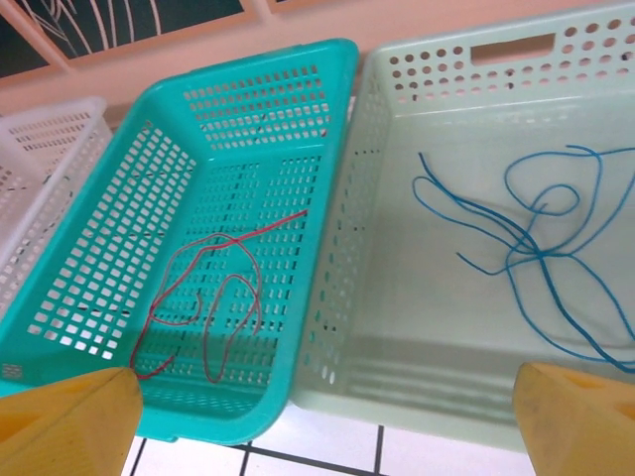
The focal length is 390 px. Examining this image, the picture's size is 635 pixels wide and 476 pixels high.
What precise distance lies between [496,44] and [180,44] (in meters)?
0.386

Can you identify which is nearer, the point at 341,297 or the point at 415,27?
the point at 341,297

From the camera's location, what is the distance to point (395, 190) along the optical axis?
1.242ft

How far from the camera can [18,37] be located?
1.837ft

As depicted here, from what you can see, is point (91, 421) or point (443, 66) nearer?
point (91, 421)

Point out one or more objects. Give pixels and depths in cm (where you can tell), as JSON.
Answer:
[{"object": "teal basket", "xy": [89, 248], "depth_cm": 36.6}, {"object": "pale green basket", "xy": [417, 397], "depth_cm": 27.6}, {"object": "red cable", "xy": [193, 264]}]

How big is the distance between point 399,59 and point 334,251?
225 mm

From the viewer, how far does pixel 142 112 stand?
0.436 metres

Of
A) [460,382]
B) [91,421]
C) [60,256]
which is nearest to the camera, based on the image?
[91,421]

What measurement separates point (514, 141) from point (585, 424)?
13.66 inches

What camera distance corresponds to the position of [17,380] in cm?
28.3

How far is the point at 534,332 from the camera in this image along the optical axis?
0.272m

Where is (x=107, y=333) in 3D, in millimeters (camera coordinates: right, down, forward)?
(-199, 87, 370)

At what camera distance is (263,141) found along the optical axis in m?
0.464

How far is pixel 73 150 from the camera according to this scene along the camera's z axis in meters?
0.434

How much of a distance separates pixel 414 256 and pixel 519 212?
0.093 m

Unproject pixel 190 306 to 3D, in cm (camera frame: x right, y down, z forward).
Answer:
(-12.6, 6.4, 38.7)

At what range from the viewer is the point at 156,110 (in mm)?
447
